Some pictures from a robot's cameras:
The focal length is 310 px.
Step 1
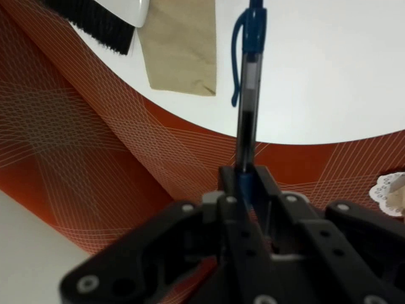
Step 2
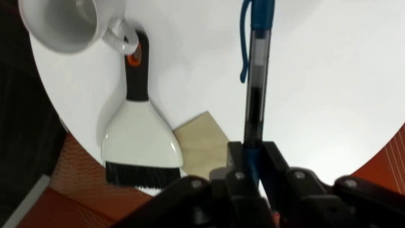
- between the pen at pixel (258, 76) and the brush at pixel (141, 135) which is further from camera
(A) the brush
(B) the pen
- A
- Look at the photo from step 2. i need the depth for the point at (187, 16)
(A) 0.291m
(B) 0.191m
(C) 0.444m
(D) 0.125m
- C
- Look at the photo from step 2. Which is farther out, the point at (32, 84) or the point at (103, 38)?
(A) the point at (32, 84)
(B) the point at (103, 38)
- A
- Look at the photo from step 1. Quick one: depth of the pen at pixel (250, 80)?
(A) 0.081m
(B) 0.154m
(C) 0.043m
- B
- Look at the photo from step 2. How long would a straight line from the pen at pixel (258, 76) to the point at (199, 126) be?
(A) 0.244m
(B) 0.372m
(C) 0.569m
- B
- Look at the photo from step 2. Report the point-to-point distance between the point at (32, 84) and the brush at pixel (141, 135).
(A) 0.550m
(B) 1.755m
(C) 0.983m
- C
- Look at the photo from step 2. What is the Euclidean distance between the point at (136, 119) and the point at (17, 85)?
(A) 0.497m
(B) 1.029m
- B
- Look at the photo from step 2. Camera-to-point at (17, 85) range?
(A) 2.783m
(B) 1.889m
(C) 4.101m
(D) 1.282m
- D
